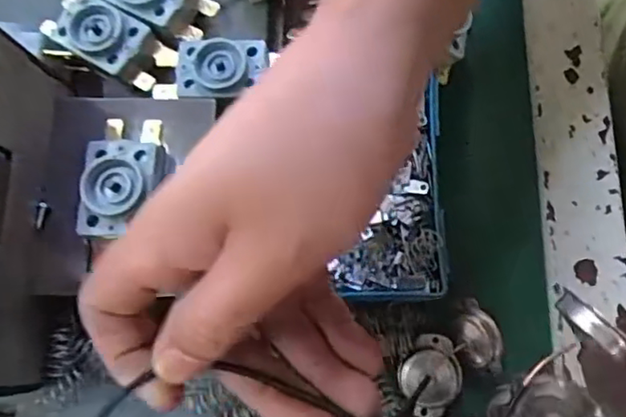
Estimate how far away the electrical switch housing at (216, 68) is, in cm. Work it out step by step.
Opposite edges: (177, 62), (268, 65)
Real span ~ 3.9 cm
Span in pixels = sqrt((268 - 177)**2 + (65 - 62)**2) = 91 px
Focal length ~ 610 px
Distance = focal length * real span / span in pixels = 610 * 3.9 / 91 = 26.1 cm
